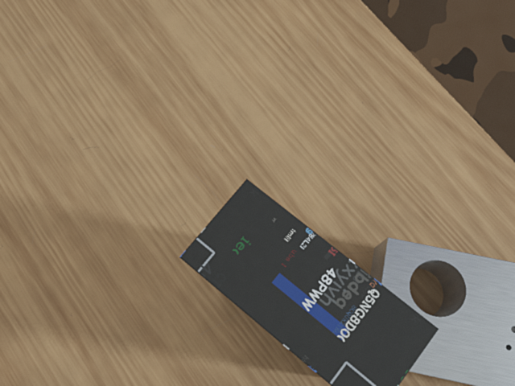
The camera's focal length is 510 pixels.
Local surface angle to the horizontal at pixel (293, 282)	0°
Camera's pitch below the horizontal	75°
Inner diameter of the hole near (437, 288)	2.1 inches
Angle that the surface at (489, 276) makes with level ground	0°
